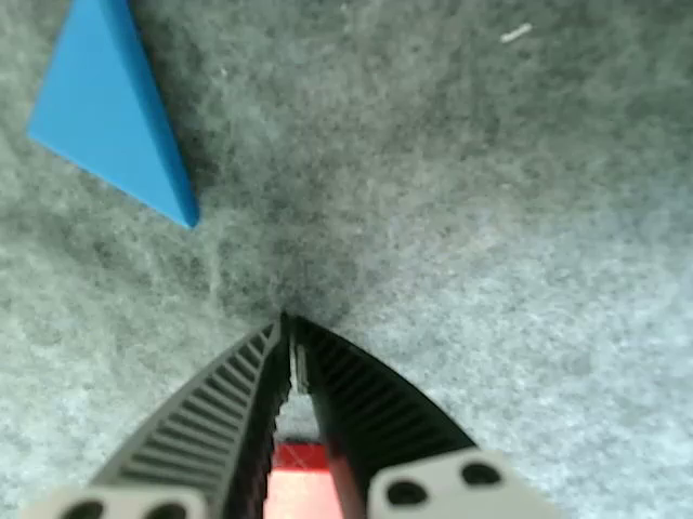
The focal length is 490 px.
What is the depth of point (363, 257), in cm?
10.7
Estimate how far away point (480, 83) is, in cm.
8.9
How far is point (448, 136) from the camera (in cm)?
9.4
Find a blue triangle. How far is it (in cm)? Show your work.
Pixel: (114, 114)
Edge pixels: (42, 144), (163, 103)
Apparent size = sqrt((163 - 42)^2 + (144 - 103)^2) = 128 px
Actual size ≈ 2.3 cm
Distance = focal length * actual size / apparent size = 490 * 2.3 / 128 = 8.8 cm
